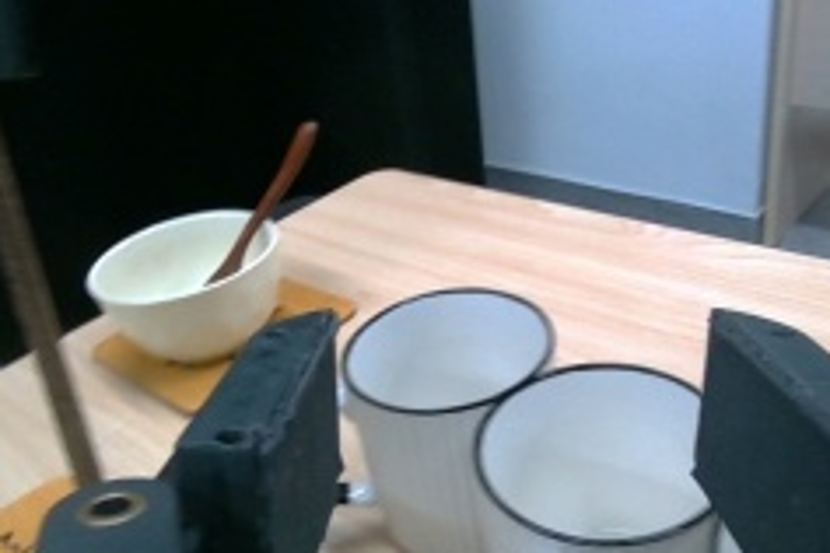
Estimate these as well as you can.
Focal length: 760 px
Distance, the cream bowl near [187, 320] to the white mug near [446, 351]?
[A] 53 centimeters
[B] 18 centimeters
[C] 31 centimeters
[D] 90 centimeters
B
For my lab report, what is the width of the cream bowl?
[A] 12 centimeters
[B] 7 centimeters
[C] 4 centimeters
A
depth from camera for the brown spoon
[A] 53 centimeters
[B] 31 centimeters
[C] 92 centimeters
A
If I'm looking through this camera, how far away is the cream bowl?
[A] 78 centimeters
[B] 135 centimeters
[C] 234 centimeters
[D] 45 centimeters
D
